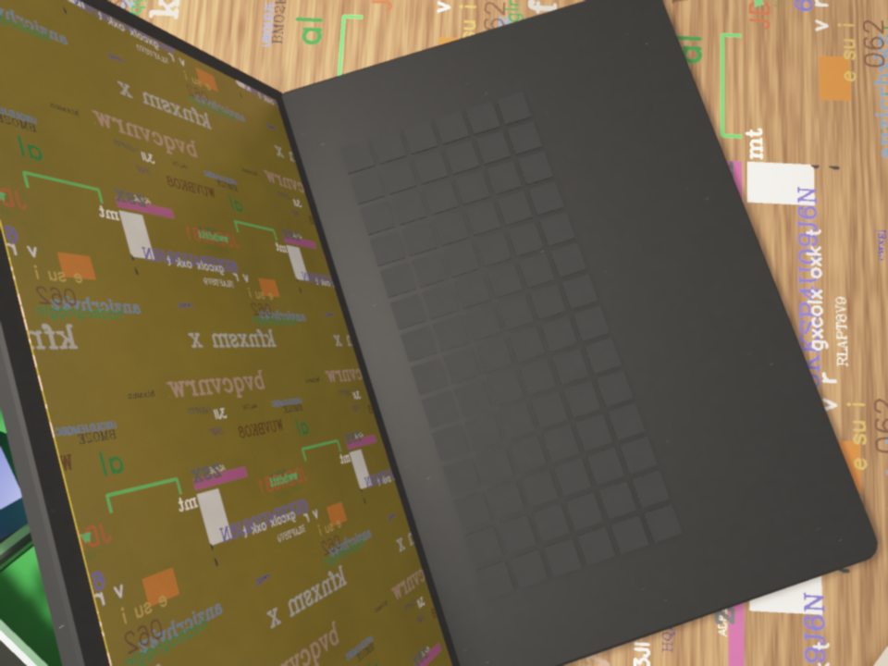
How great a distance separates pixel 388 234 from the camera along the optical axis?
1.405 feet

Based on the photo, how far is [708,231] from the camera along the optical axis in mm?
430

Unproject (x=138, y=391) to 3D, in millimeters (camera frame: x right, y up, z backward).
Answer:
(-105, -20, -261)

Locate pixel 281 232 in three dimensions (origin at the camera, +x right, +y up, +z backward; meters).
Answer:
(-0.083, 0.051, -0.385)

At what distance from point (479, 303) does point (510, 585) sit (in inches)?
6.01

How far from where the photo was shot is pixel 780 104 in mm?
453

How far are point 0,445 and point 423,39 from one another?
12.52 inches

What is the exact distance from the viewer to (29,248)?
0.789 feet

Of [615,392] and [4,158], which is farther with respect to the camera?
[615,392]

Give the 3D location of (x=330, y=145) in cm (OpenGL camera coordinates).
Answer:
(-6.5, 10.8, -43.7)

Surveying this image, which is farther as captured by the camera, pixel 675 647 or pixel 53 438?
pixel 675 647

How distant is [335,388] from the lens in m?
0.379

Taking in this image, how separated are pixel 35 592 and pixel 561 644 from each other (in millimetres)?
283

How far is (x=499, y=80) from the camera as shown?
1.452 ft

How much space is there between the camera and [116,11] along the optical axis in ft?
1.070

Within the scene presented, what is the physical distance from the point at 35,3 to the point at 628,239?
30.4cm

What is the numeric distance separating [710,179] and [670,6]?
117 mm

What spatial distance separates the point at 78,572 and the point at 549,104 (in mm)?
344

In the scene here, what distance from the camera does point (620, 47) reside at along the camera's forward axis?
1.462ft

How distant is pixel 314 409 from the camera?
14.02 inches
